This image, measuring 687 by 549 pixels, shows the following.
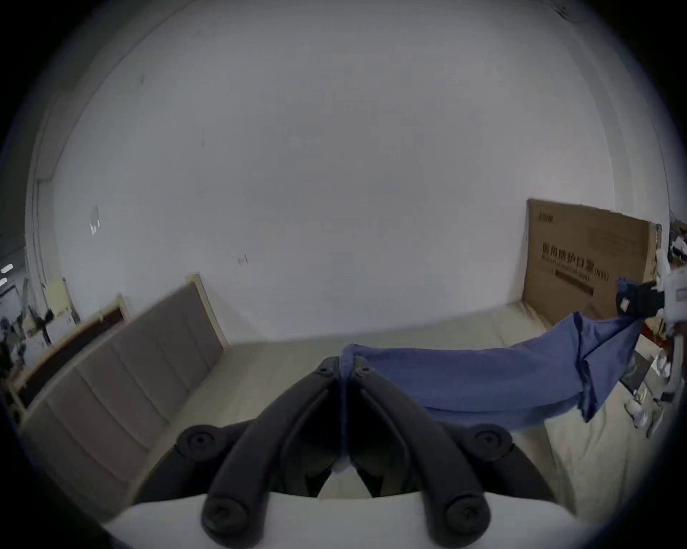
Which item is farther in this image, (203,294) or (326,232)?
(203,294)

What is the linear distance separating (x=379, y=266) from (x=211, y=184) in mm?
765

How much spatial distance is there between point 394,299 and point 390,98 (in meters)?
0.788

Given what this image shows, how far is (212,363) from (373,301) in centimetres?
76.2

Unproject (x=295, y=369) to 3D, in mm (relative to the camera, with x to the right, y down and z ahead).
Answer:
(-175, 338, 672)

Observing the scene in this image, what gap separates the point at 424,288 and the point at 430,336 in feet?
0.635

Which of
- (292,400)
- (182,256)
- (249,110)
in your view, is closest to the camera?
(292,400)

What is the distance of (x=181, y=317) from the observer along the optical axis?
632mm

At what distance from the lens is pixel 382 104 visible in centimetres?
56.5

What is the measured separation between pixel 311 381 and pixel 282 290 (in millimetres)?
749

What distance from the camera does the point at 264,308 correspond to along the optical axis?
0.825 m

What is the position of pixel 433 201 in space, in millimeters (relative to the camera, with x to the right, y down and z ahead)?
(331, -275, 672)

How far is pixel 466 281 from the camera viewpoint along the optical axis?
761mm

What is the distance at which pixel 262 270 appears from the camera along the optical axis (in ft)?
2.541

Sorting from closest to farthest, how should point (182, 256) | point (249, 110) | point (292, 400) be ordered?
point (292, 400)
point (249, 110)
point (182, 256)

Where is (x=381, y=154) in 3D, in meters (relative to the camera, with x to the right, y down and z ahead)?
(0.134, -0.426, 0.630)

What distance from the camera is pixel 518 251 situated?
708 mm

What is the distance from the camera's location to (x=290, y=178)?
26.19 inches

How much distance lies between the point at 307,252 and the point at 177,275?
69.9 cm

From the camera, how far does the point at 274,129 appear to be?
1.981 ft

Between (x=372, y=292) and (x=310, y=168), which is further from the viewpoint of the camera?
(x=372, y=292)

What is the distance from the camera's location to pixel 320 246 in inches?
29.06

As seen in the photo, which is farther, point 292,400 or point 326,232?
point 326,232
